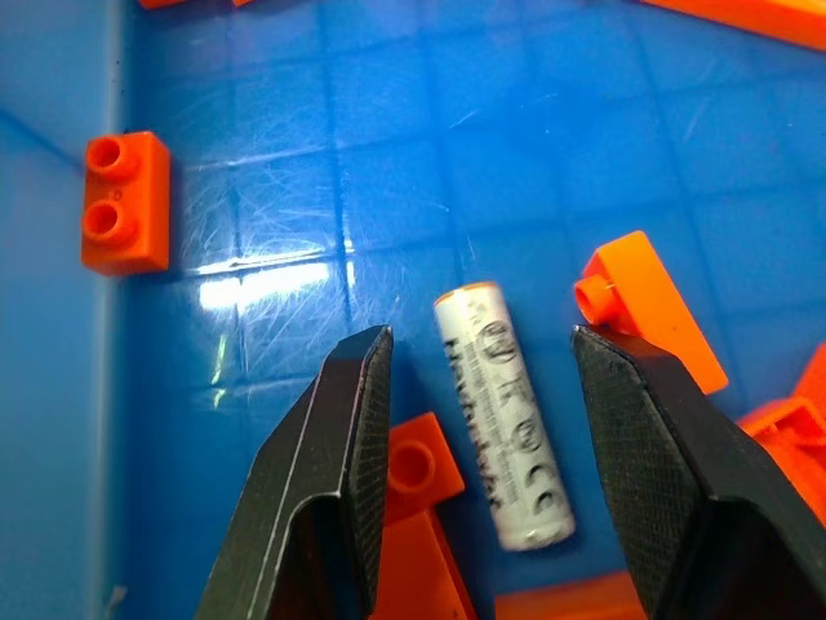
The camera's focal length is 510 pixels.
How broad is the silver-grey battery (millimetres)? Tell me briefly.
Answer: 14 millimeters or so.
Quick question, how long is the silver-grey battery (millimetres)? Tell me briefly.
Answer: Around 51 millimeters long.
